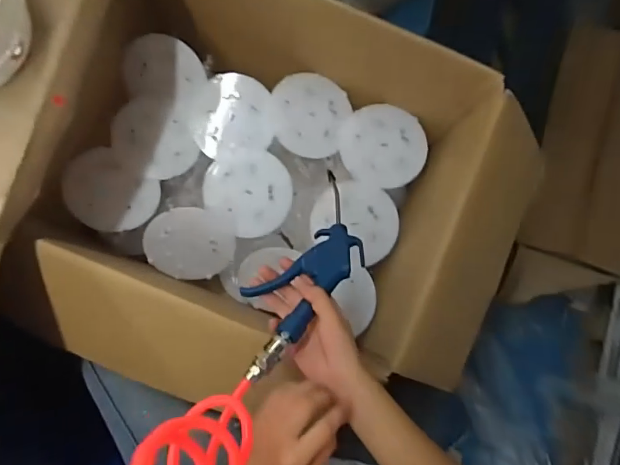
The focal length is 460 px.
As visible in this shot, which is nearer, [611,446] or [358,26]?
[358,26]

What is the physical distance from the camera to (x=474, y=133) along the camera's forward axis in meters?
0.600

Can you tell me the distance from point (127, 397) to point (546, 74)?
133.4 cm

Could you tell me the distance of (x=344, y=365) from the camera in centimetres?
43.5

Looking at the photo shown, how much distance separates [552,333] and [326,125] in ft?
3.001

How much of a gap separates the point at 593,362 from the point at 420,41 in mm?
982

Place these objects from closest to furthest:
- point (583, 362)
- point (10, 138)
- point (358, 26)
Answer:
point (10, 138) → point (358, 26) → point (583, 362)

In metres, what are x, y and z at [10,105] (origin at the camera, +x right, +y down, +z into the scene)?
(-0.292, -0.124, 0.446)

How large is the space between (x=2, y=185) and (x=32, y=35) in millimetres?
151

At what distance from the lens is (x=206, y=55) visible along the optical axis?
2.486ft

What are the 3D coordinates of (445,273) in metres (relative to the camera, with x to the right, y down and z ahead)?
(0.157, 0.049, 0.546)

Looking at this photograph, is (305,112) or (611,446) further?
(611,446)

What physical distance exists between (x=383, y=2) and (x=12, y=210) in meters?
0.615

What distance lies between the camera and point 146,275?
2.283ft

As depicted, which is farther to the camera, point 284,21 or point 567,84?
point 567,84

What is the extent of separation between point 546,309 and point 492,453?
0.406 m

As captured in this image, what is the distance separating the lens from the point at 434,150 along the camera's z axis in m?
0.716

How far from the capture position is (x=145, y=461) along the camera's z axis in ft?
0.832

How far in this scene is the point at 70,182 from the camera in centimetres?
64.1

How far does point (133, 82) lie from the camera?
694 mm

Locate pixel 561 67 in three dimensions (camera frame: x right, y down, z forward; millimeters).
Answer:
(637, -416, 1228)

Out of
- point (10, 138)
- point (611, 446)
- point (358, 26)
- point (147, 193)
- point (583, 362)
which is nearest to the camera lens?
point (10, 138)

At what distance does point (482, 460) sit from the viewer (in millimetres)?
1216
